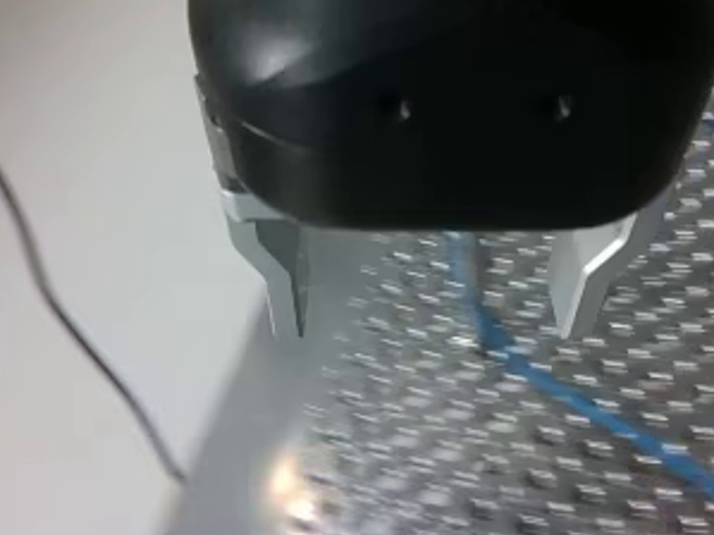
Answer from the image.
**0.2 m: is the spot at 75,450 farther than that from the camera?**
Yes.

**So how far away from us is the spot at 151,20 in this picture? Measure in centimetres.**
50.3 cm.

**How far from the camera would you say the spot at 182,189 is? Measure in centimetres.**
42.9 cm.

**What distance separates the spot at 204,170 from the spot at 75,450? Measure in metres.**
0.173 m.

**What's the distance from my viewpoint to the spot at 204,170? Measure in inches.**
17.1 in.

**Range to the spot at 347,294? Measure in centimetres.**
36.9 cm.

